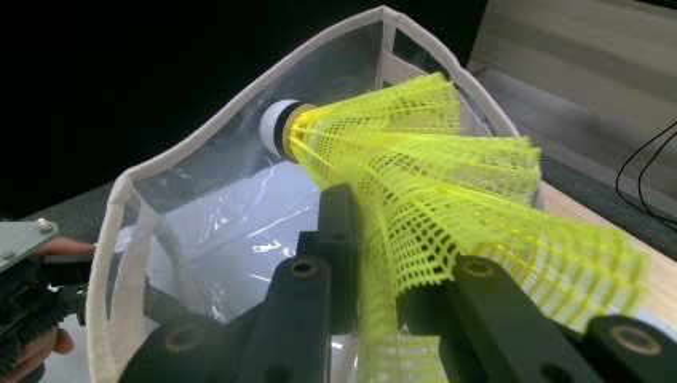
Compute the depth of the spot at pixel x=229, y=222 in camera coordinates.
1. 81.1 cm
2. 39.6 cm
2
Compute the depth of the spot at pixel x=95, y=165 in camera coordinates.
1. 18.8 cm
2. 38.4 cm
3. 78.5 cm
3
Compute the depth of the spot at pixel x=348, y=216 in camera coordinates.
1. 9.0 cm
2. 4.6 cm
1
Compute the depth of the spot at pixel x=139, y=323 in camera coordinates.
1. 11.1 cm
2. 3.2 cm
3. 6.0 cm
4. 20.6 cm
4
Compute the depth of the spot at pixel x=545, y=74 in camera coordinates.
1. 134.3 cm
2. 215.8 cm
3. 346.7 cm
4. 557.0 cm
1
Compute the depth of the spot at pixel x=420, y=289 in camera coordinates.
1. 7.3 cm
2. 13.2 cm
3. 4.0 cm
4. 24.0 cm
1
